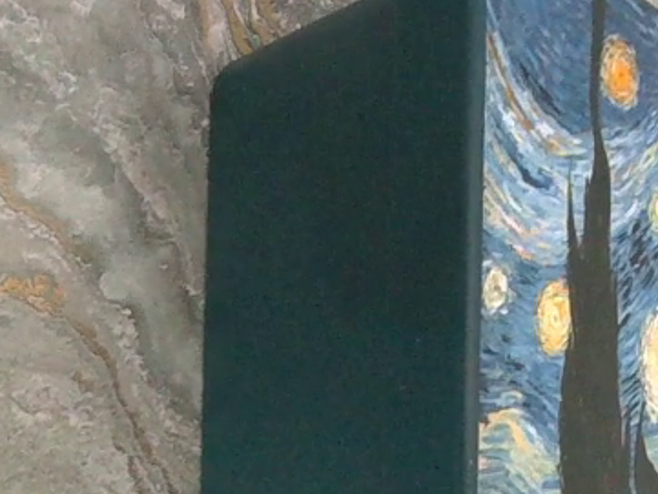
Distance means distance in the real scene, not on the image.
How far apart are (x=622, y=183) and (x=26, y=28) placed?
0.111 meters

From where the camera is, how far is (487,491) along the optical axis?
0.317 ft

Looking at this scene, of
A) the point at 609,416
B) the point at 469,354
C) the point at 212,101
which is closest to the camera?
the point at 469,354

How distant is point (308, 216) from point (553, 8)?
0.170ft

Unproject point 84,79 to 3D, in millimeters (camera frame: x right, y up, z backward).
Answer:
(-47, 32, -144)

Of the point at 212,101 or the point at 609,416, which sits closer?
the point at 609,416

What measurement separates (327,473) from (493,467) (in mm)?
31

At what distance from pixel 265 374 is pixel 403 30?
0.215ft

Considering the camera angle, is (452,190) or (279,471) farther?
(279,471)

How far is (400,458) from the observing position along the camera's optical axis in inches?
4.08

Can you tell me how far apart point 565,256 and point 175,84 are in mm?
90

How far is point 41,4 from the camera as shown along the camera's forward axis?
14.0cm

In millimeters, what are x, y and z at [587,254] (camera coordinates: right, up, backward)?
(43, -1, -116)

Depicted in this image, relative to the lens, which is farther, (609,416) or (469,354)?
(609,416)

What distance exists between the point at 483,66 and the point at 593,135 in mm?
29

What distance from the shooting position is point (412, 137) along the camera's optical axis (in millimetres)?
108

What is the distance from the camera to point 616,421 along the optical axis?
0.121m

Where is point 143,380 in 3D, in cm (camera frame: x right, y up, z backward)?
(-3.8, -2.7, -14.6)

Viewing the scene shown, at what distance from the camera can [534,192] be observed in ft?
0.353

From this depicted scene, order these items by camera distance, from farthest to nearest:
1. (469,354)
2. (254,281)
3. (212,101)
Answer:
(212,101) > (254,281) > (469,354)

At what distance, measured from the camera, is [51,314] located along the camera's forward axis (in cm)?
13.6

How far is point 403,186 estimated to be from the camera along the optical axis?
0.358ft

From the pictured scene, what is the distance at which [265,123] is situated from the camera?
0.142 metres
